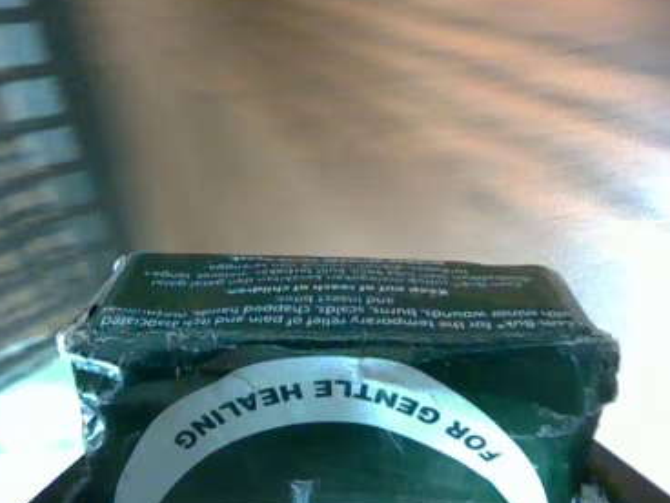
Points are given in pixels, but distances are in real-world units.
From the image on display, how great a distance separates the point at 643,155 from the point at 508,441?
8.4cm

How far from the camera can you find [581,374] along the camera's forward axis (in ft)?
0.21

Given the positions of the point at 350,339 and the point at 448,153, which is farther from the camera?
the point at 448,153

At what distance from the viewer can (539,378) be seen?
6.5 centimetres

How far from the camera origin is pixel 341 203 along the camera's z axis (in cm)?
23.4

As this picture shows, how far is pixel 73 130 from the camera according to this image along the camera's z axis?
0.41 metres

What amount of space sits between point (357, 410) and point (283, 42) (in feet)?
0.62

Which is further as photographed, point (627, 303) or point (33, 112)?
point (33, 112)

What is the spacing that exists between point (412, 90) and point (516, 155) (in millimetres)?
40

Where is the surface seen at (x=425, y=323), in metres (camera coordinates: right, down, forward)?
(0.010, 0.008, 0.068)

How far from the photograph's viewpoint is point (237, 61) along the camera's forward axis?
0.855 ft

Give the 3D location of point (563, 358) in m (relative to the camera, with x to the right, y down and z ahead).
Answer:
(0.025, 0.012, 0.065)

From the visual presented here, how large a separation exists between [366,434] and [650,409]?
0.11 metres

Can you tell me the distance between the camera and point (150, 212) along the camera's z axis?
486mm

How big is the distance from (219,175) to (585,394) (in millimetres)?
294

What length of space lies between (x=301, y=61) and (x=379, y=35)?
0.05 m

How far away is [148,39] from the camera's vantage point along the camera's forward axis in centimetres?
34.8

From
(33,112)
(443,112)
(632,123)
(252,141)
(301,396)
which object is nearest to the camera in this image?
(301,396)

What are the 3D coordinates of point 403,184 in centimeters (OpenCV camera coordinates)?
(2.2, -2.2, 19.7)

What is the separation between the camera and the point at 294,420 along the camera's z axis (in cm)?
6.4

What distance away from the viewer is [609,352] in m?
0.07

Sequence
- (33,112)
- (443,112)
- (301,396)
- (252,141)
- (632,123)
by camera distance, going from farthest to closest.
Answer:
(33,112) > (252,141) > (443,112) > (632,123) > (301,396)

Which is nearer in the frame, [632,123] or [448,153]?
[632,123]
